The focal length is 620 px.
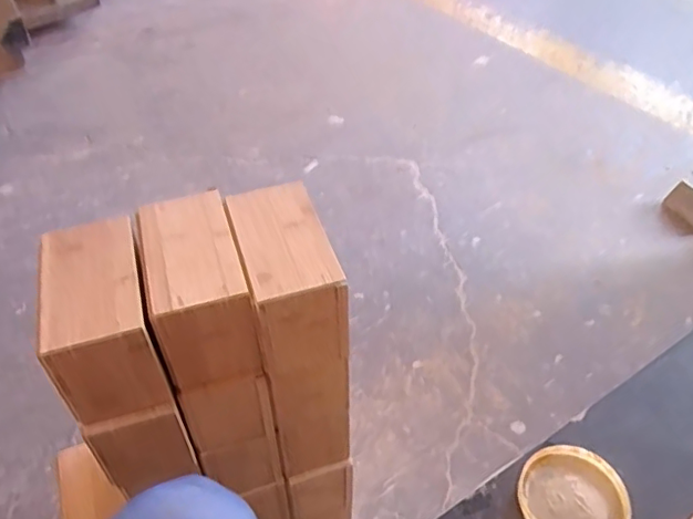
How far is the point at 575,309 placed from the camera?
1.15 m

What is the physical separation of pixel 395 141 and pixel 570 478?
44.93 inches

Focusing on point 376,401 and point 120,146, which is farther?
point 120,146

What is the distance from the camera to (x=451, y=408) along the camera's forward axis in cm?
100.3

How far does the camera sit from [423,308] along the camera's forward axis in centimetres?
115.6

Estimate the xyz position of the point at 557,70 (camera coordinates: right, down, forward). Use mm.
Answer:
(607, -545, 1795)

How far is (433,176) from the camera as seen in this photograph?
1.45m

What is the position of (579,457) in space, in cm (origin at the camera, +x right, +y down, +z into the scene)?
(19.9, 16.9, 53.0)

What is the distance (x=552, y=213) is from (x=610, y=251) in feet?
0.48

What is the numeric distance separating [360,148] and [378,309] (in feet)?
1.70

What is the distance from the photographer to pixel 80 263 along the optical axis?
520 mm

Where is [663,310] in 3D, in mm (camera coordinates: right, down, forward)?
(580, 93, 1139)

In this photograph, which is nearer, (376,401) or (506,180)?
(376,401)

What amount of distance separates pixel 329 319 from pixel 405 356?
1.857 ft

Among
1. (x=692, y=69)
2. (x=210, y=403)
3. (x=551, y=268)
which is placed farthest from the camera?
(x=692, y=69)

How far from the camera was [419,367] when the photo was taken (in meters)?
1.06

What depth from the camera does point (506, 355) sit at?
108.7 centimetres

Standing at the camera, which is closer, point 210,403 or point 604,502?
point 604,502

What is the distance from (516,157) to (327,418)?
1041 mm

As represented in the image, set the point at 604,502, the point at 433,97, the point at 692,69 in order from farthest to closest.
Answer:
the point at 692,69 → the point at 433,97 → the point at 604,502

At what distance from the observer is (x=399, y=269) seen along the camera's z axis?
4.040 ft

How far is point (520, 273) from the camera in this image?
1.22 meters

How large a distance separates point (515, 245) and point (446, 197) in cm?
20.3
